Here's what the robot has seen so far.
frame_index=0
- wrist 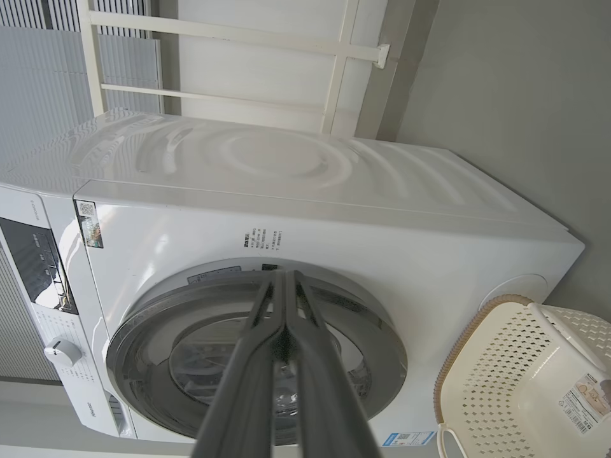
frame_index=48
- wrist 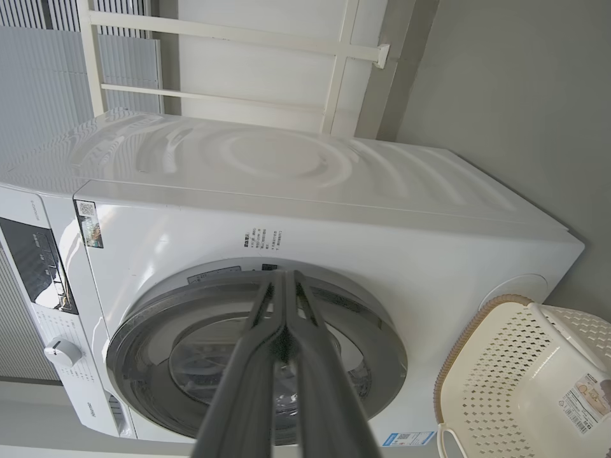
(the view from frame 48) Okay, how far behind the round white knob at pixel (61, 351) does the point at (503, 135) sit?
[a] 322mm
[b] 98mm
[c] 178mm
[c]

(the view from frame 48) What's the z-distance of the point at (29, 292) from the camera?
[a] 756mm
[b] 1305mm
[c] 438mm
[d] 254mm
[c]

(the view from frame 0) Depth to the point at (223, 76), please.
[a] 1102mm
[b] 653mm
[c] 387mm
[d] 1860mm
[a]

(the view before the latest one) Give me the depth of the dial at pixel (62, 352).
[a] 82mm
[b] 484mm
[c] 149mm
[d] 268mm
[b]

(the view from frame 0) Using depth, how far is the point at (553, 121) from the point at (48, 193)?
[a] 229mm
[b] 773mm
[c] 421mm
[b]

